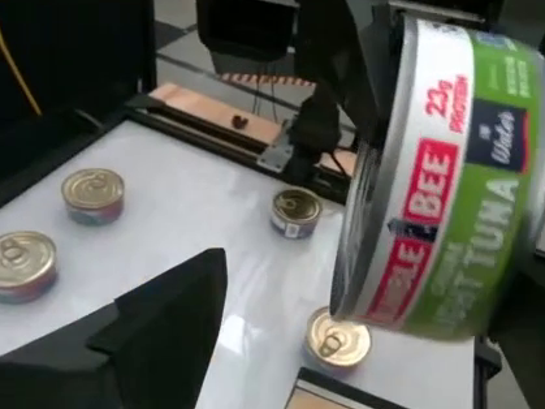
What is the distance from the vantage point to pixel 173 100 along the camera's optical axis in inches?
36.97

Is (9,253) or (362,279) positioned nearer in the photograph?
(362,279)

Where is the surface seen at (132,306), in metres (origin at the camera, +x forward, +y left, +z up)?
(0.075, 0.024, -0.018)

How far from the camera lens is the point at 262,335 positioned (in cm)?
56.7

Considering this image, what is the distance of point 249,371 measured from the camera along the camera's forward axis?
1.729 ft

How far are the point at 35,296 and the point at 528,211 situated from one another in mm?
594

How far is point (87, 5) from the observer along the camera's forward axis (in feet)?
5.233

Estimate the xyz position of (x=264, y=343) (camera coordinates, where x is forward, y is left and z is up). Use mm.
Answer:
(559, 9, -182)

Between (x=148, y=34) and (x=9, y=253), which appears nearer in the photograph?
(x=9, y=253)

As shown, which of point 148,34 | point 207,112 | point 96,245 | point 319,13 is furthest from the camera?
point 148,34

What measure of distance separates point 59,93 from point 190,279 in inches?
72.47

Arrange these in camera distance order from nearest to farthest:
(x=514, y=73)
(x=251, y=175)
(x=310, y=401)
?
1. (x=514, y=73)
2. (x=310, y=401)
3. (x=251, y=175)

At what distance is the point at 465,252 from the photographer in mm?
85

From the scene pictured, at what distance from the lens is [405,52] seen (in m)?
0.093

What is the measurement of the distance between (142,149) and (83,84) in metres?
1.119

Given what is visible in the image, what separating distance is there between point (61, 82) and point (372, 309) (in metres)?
1.842

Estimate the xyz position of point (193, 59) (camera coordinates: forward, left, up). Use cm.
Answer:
(294.4, 54.0, 99.9)

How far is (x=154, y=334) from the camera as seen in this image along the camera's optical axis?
7.2 cm

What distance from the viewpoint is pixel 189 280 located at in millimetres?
86

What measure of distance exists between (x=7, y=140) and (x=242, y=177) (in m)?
0.745

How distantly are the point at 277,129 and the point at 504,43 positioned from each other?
0.843m

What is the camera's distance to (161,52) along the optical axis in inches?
116.04

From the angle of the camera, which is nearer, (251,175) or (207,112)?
(251,175)
